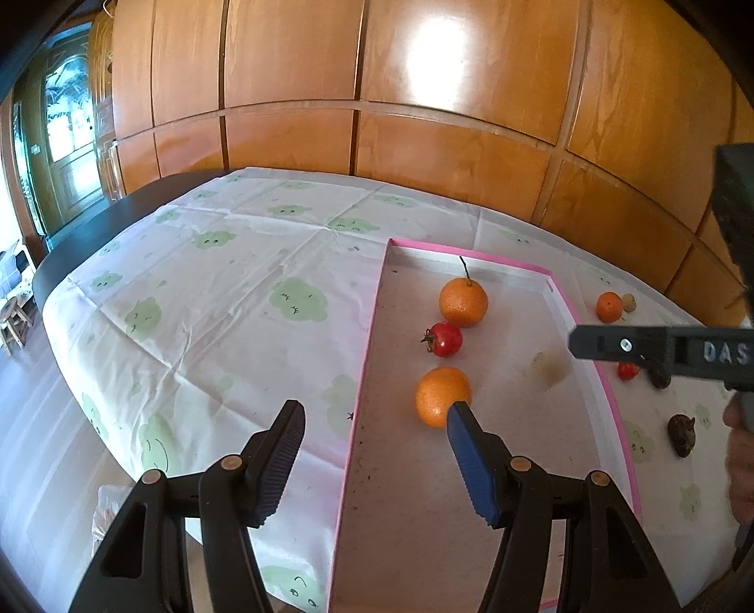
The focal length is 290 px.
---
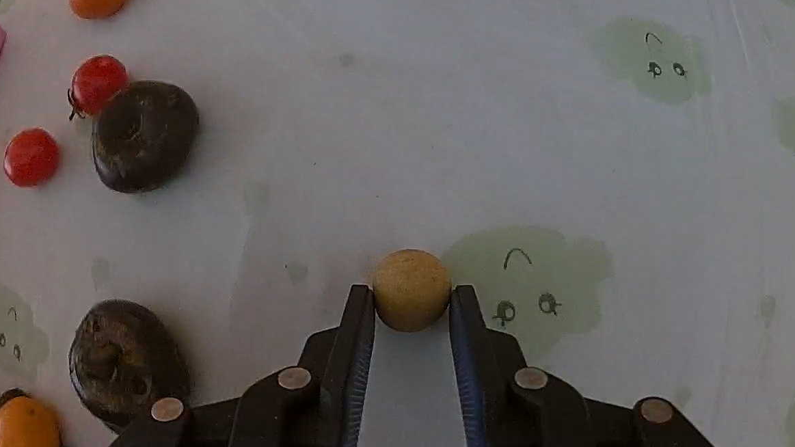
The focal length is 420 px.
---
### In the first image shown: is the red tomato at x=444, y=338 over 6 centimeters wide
Nope.

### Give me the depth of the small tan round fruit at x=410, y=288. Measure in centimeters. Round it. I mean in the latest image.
11

